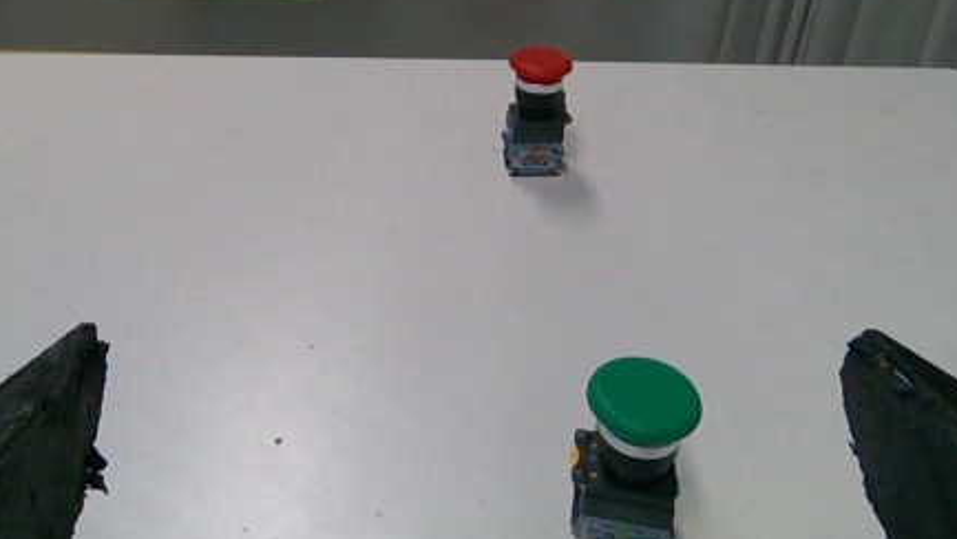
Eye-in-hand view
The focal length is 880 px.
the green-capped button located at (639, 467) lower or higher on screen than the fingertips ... lower
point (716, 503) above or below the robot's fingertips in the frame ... below
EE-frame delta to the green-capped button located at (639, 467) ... 3.0 in to the right, 6.5 in down, 4.9 in forward
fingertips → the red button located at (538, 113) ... 17.5 in
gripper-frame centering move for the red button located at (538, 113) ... 3.2 in to the right, 6.9 in down
